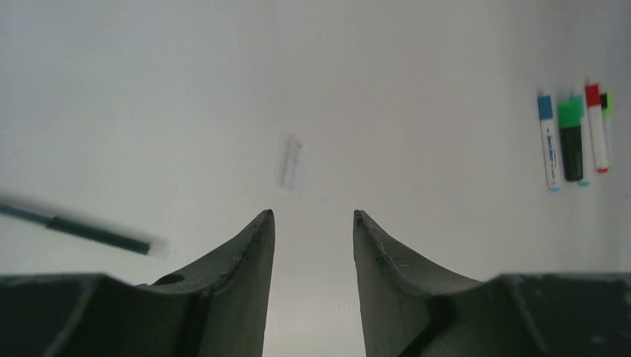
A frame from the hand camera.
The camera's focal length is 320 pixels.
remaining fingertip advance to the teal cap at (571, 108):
24.4 cm.
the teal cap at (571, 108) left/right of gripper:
Right.
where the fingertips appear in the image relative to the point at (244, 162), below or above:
Below.
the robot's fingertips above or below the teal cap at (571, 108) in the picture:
Below.
